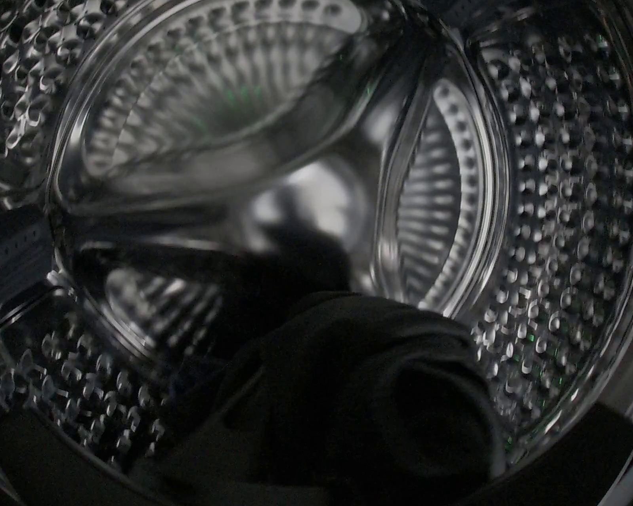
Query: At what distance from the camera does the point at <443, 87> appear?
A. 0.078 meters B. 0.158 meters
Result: B.
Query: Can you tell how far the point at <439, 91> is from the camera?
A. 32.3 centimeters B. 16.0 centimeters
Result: B.
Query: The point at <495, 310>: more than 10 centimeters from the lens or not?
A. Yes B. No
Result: A.
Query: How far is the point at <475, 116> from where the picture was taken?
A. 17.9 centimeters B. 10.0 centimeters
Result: A.
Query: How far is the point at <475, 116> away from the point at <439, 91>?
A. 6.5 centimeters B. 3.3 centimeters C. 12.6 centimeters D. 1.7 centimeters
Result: A.
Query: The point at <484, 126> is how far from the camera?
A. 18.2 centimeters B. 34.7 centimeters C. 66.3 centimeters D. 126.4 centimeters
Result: A.
